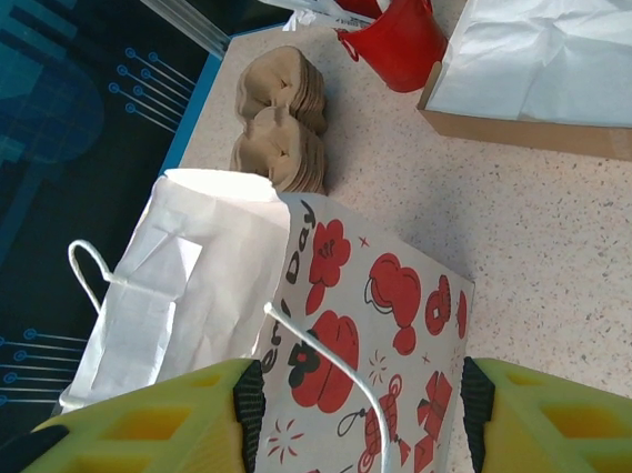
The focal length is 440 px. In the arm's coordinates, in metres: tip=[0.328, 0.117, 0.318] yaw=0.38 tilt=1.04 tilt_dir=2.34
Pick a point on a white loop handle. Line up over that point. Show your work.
White loop handle: pixel (270, 310)
Where the gripper would land: (585, 413)
Gap right in the picture ≈ -0.076 m
Gap up in the picture ≈ 0.037 m
Picture right, in the arm's axes = (cos(yaw), sin(yaw)) = (cos(0.38), sin(0.38)) = (0.929, 0.371)
Picture up, in the arm's axes = (-sin(yaw), cos(yaw)) = (-0.371, 0.929)
Move = gap right × picture right + gap up × picture up = -0.076 × (0.929, 0.371) + 0.037 × (-0.371, 0.929) = (-0.084, 0.006) m
Goal = tip + move = (0.328, 0.117) + (-0.084, 0.006) = (0.244, 0.123) m
Length of the move = √((-0.084)² + 0.006²) = 0.084 m
Lined up before the move (within 0.02 m)? 0.084 ≥ 0.02, so no
